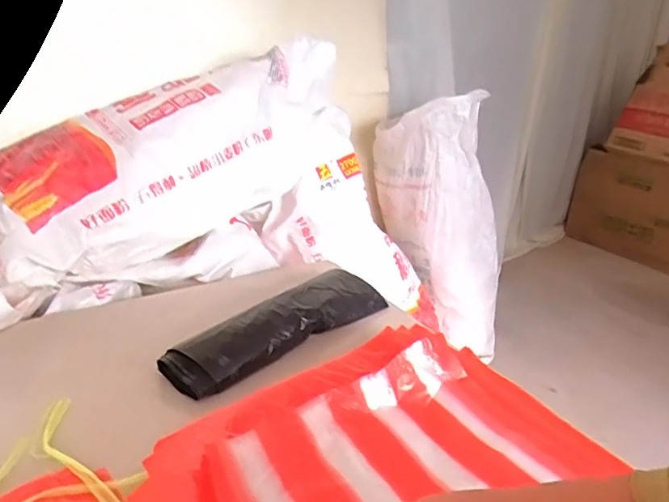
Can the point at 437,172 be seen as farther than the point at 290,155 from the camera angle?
Yes

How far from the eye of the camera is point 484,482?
483mm

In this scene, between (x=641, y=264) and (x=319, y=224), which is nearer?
(x=319, y=224)

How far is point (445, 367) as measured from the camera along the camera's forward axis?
23.10 inches

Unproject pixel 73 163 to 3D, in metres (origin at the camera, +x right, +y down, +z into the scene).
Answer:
(-0.399, -0.135, 0.804)

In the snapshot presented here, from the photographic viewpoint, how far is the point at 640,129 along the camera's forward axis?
1974 millimetres

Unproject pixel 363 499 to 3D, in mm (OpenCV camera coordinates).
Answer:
(26, 219, 450)

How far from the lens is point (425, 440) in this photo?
0.517m

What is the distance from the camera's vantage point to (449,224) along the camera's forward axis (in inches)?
51.98

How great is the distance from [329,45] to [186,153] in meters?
0.403

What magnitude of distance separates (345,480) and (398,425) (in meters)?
0.092

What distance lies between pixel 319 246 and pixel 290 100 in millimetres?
315

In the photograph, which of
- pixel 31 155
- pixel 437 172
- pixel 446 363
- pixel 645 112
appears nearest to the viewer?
pixel 446 363

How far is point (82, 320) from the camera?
0.800 meters

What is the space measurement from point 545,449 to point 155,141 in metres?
0.701

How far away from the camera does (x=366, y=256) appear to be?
1153mm

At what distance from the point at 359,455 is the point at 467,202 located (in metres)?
0.961

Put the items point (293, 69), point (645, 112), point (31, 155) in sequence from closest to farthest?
point (31, 155)
point (293, 69)
point (645, 112)

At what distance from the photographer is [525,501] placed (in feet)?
0.955

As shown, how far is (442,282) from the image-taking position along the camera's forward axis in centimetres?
134.7

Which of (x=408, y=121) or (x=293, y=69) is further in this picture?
(x=408, y=121)

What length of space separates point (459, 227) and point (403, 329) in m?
0.737

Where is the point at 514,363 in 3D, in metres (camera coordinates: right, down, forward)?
(0.515, 0.321, 1.438)
